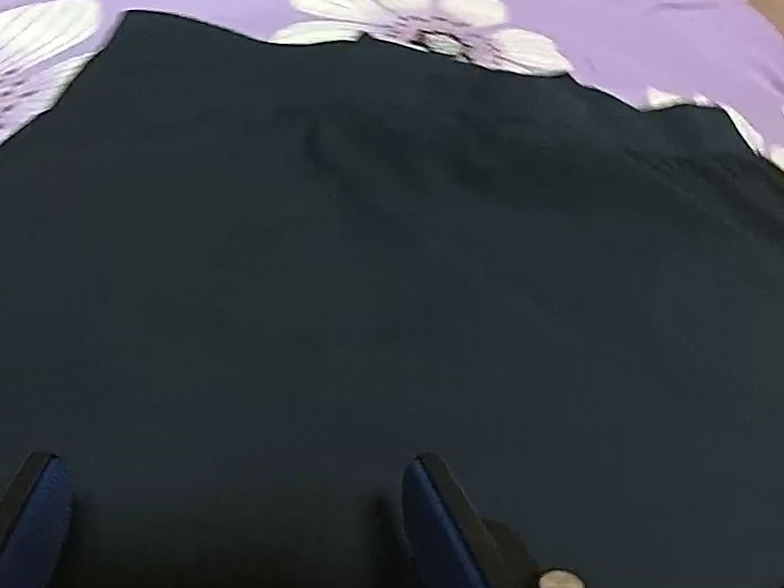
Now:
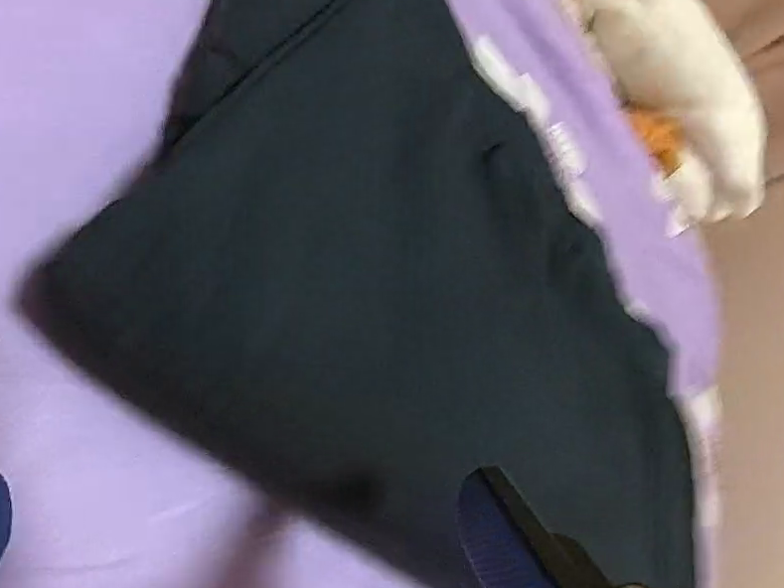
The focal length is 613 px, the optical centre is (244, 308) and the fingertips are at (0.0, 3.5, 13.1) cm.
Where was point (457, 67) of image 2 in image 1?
[228, 68]
